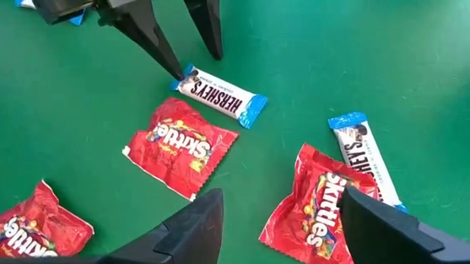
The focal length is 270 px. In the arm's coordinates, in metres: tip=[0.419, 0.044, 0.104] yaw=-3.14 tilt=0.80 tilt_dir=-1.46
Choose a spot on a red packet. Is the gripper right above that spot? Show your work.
Red packet: at (301, 232)
Where the gripper would land: (287, 234)
Gap right in the image ≈ 0.010 m
Gap up in the image ≈ 0.001 m
Image right, in the arm's axes = (cos(yaw), sin(yaw)) = (cos(-3.14), sin(-3.14)) = (-1.000, -0.002)
Image up, in the arm's axes = (-sin(yaw), cos(yaw)) = (0.002, -1.000)
Move = gap right × image right + gap up × image up = 0.010 × (-1.000, -0.002) + 0.001 × (0.002, -1.000) = (-0.010, -0.001) m
New position = tip + move = (0.419, 0.044) + (-0.010, -0.001) = (0.409, 0.043) m
Distance to move = √((-0.010)² + (-0.001)²) = 0.010 m
Lined up (within 0.02 m)? 0.010 < 0.02, so yes
